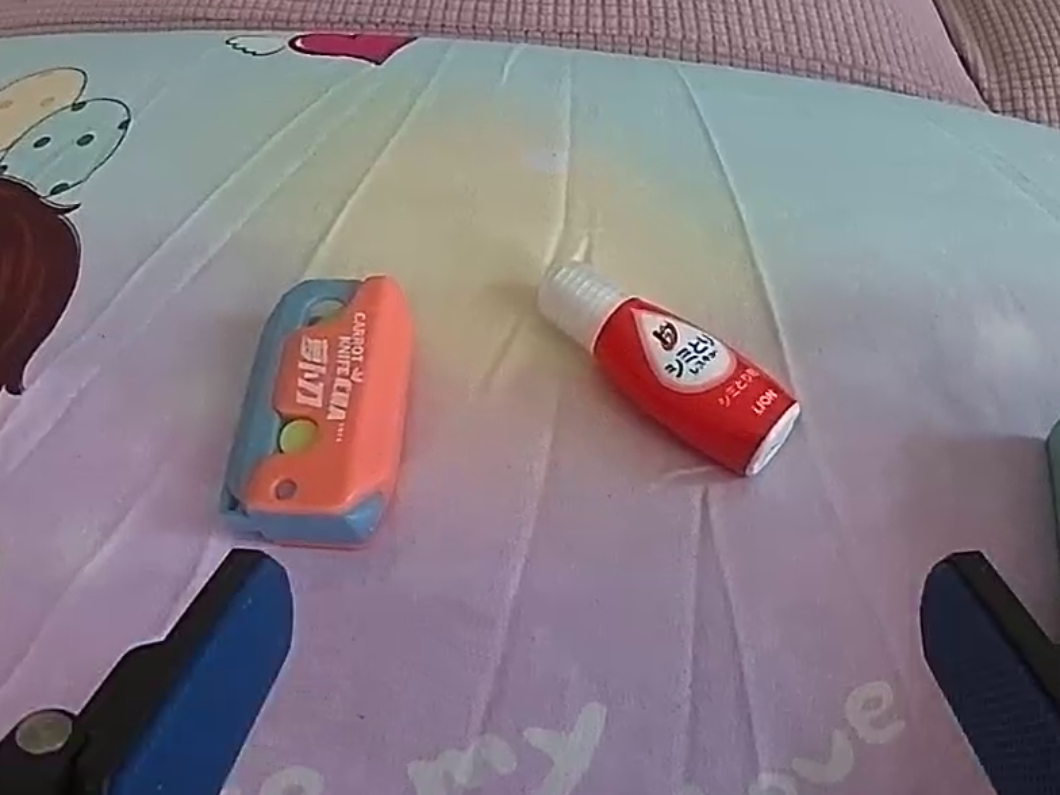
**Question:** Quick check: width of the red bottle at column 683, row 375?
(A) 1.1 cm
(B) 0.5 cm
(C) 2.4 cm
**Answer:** C

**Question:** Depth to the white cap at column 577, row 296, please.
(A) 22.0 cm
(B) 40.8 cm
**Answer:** A

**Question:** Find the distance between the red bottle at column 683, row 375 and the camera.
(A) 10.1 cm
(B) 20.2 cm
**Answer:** B

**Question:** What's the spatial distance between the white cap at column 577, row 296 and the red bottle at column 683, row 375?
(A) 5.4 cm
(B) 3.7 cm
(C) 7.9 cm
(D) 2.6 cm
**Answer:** B

